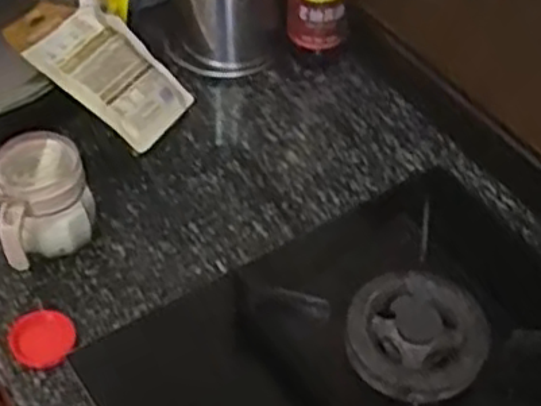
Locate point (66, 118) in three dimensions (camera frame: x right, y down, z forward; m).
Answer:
(-0.219, -0.091, 0.916)

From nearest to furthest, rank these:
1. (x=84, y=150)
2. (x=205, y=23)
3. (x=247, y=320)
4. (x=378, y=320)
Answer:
(x=378, y=320), (x=247, y=320), (x=84, y=150), (x=205, y=23)

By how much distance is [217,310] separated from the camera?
0.79 metres

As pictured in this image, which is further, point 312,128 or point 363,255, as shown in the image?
point 312,128

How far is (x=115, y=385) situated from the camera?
2.691 feet

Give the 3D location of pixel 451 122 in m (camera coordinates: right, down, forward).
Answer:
(0.221, -0.098, 1.022)

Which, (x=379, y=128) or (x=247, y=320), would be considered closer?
(x=247, y=320)

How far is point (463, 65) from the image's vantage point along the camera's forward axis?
3.233 feet

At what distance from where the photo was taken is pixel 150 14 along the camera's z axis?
3.569 ft

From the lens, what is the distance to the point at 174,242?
2.817ft

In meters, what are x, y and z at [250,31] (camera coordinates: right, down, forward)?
(-0.024, -0.202, 1.009)

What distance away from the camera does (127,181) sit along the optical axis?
0.90 metres

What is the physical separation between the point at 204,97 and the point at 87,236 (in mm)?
254

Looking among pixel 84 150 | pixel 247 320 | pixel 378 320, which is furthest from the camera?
pixel 84 150

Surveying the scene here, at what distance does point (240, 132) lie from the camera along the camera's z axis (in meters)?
0.98

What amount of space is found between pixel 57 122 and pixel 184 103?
0.492 feet

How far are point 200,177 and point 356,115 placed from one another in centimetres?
21.6

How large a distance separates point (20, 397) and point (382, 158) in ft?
1.53

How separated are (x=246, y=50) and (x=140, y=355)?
16.39 inches

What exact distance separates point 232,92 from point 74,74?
0.657ft

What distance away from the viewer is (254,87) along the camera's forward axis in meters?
1.03

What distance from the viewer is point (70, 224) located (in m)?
0.82

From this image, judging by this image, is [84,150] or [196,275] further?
[84,150]
